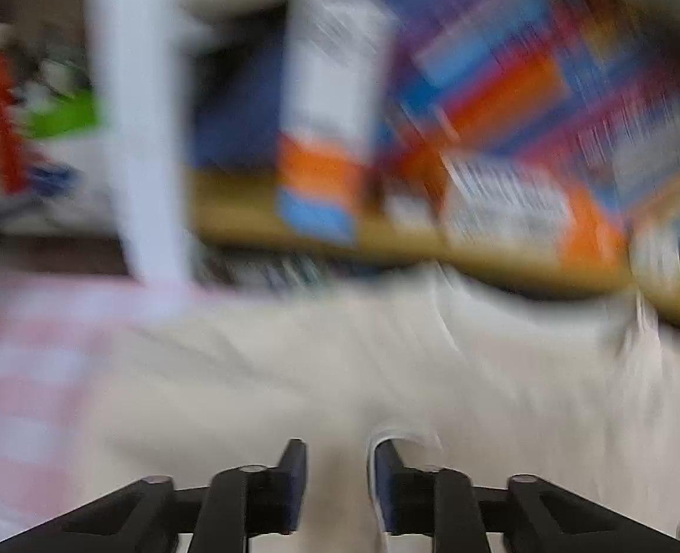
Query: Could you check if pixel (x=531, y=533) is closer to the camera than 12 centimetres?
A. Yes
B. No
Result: A
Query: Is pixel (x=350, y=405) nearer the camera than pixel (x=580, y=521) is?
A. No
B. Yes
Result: A
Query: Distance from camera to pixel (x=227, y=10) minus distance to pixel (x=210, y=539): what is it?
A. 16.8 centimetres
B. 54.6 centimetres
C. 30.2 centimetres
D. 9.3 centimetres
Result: A
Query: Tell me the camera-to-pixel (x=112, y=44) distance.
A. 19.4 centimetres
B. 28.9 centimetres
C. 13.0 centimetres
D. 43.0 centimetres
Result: A
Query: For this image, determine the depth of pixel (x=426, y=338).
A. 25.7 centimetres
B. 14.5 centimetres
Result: A
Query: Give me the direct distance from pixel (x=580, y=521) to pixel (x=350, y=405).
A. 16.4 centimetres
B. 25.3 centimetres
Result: A
